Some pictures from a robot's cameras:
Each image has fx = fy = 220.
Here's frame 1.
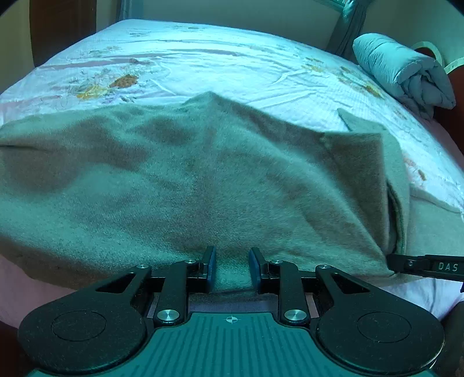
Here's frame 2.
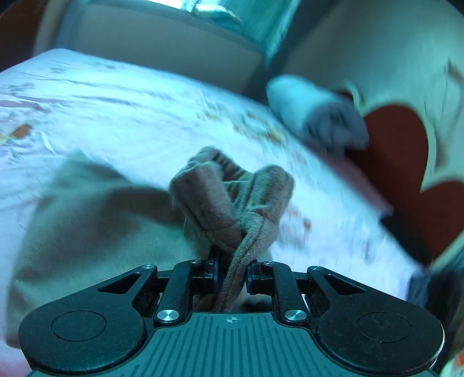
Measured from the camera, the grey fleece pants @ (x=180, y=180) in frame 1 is 18.9 centimetres away.
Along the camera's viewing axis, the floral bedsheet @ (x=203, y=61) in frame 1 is 44.1 centimetres out.
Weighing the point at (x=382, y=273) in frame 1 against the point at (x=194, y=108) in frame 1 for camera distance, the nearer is the point at (x=382, y=273) in frame 1.
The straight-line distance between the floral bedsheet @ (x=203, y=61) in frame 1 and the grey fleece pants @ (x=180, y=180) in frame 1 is 40.4 centimetres.
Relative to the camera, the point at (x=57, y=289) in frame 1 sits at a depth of 11.4 centimetres.
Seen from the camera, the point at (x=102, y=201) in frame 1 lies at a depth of 16.0 centimetres.
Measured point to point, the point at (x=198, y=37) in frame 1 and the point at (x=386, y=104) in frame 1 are 74.9 centimetres apart.
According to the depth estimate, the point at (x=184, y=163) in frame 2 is 42.3 centimetres from the camera.
